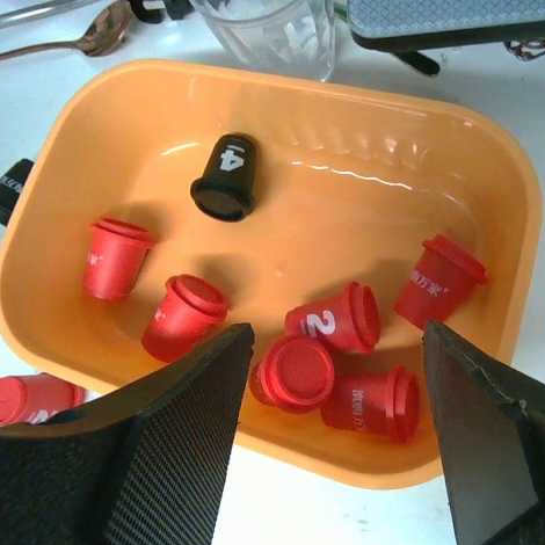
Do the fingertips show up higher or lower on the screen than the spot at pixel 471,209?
In the photo, the fingertips appear lower than the spot at pixel 471,209.

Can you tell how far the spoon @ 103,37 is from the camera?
I'd say 31 cm.

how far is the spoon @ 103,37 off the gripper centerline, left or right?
Should be 16 cm left.

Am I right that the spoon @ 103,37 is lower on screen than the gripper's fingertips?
No.

